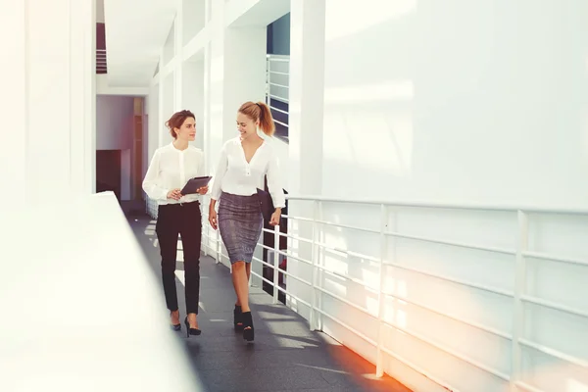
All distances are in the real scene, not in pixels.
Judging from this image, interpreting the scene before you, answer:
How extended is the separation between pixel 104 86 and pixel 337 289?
1676 centimetres

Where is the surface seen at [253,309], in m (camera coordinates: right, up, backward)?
(-0.25, -0.70, -4.67)

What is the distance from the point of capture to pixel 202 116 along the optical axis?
1118cm

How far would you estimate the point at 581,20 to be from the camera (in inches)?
80.7

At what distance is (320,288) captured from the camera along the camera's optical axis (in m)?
3.96

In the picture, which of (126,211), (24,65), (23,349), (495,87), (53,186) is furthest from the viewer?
(126,211)

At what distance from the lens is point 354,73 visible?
3.75 metres

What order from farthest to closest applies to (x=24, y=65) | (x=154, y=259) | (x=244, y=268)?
1. (x=154, y=259)
2. (x=244, y=268)
3. (x=24, y=65)

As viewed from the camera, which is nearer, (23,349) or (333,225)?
(23,349)

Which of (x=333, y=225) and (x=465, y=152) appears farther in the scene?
(x=333, y=225)

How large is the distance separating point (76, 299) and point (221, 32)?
6478 mm

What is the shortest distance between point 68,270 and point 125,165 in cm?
2141

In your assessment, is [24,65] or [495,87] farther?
[495,87]

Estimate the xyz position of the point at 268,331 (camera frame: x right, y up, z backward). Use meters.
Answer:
(-0.14, -0.71, -3.94)

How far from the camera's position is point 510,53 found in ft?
7.74

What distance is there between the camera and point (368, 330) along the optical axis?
3.49 metres

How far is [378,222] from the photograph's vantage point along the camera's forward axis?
3.39 metres

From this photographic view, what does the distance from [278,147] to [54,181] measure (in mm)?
5179

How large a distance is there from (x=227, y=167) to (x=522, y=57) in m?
1.78

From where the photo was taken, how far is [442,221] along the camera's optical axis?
2.78 metres

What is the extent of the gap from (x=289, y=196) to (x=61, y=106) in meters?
2.65

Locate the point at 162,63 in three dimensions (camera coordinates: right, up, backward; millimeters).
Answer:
(-2481, 2499, -14188)

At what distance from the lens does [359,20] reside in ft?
12.1
